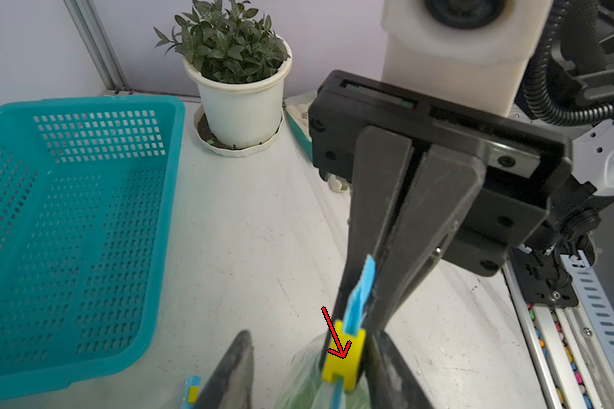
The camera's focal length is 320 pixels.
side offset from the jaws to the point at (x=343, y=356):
right: 7mm
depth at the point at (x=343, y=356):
93mm
